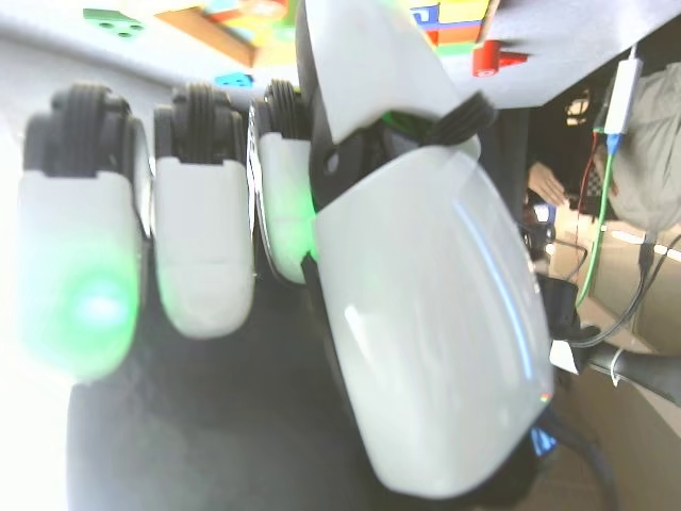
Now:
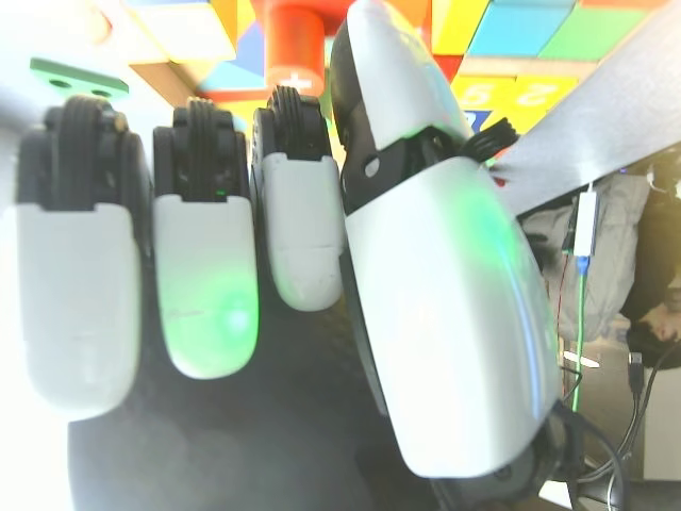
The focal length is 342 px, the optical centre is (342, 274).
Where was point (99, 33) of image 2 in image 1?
out of view
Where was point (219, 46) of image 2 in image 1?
out of view
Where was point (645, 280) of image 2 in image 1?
out of view
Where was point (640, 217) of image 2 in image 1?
out of view
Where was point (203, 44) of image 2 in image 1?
out of view
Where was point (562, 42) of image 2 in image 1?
out of view
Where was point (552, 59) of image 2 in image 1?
out of view
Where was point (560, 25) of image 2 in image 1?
out of view
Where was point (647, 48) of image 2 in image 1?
out of view
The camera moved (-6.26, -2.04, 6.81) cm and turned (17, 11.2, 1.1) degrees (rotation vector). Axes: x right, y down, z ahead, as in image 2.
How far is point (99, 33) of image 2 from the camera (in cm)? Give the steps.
Same point in image 1: out of view, so can't triangulate
Depth by eye ≈ 13.1 cm
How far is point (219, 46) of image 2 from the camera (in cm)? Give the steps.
Same point in image 1: out of view, so can't triangulate
Depth by eye ≈ 14.2 cm
